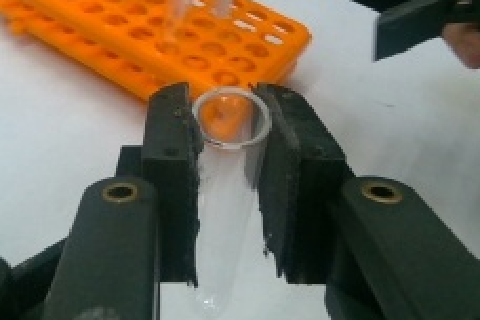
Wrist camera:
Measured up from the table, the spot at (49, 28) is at 20 millimetres.
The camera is 220 millimetres above the table.
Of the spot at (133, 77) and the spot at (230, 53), the spot at (230, 53) is higher.
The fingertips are 145 millimetres off the table.
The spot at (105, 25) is 49 millimetres above the table.
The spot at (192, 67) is 45 millimetres above the table.
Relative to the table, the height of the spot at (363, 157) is 0 millimetres.
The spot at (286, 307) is 0 millimetres above the table.
